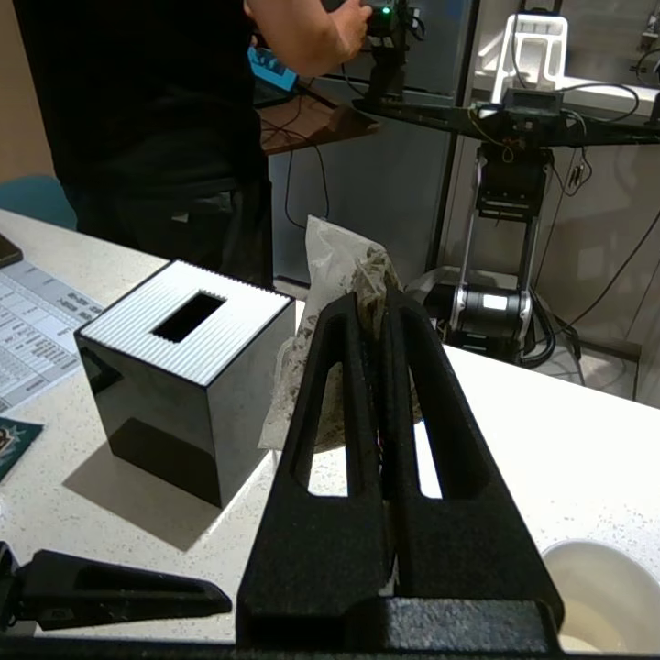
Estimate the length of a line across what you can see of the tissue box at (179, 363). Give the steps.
True span: about 19.5 cm
Edge pixels: (144, 468), (210, 271)
Span in the image = sqrt((210 - 144)^2 + (468 - 271)^2) = 208 px
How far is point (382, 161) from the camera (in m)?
1.68
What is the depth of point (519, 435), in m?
0.59
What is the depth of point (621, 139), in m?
1.27
